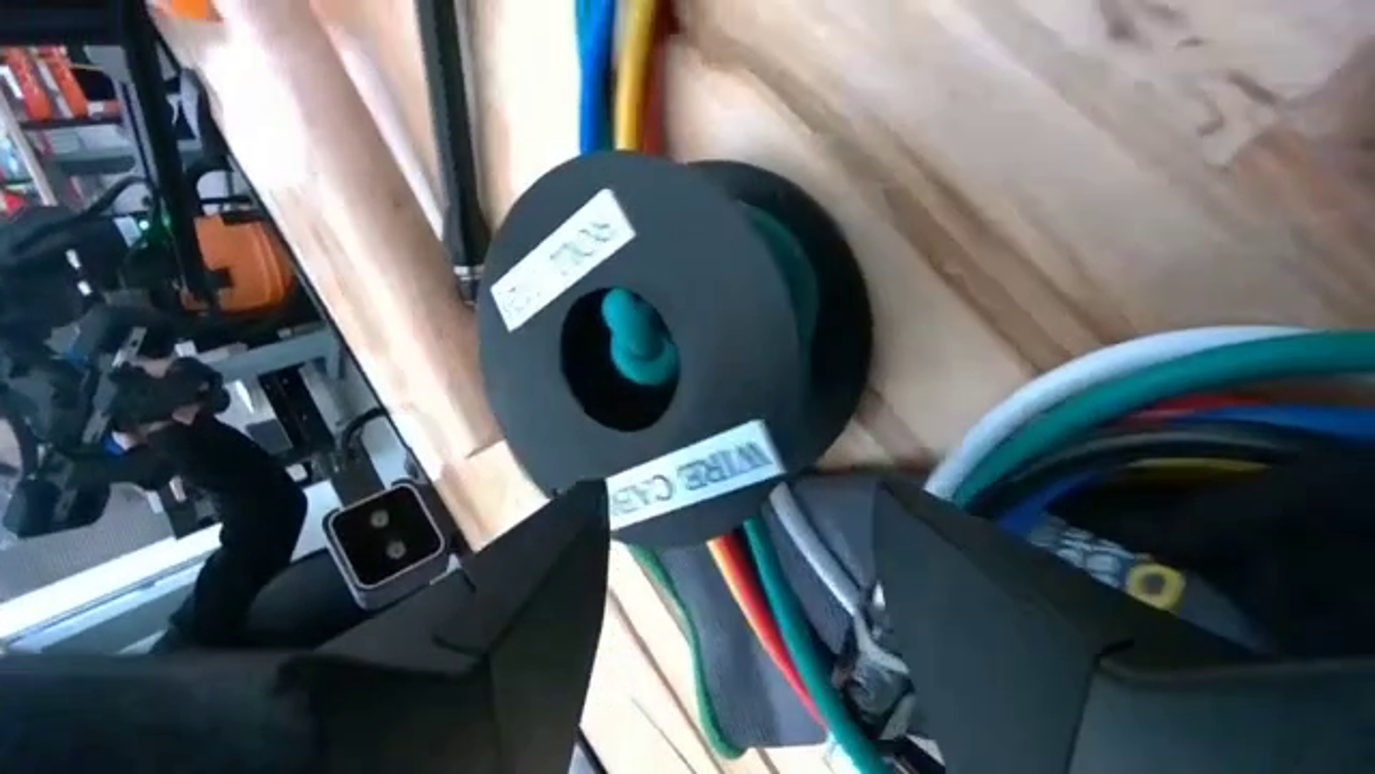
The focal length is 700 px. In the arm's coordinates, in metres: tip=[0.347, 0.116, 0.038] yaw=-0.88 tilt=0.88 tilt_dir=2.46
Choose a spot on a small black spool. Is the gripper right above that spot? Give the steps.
Small black spool: at (589, 422)
Where the gripper would land: (751, 501)
Gap right in the image: about -0.031 m
Gap up in the image: about 0.003 m
Image right, in the arm's axes = (cos(yaw), sin(yaw)) = (cos(-0.88), sin(-0.88)) = (0.637, -0.771)
Image up, in the arm's axes = (-sin(yaw), cos(yaw)) = (0.771, 0.637)
Move = gap right * image right + gap up * image up = -0.031 * (0.637, -0.771) + 0.003 * (0.771, 0.637) = (-0.017, 0.026) m
New position = tip + move = (0.347, 0.116) + (-0.017, 0.026) = (0.330, 0.142) m
Length of the move = sqrt((-0.017)^2 + 0.026^2) = 0.031 m
Lined up (within 0.02 m)? 0.031 >= 0.02, so no
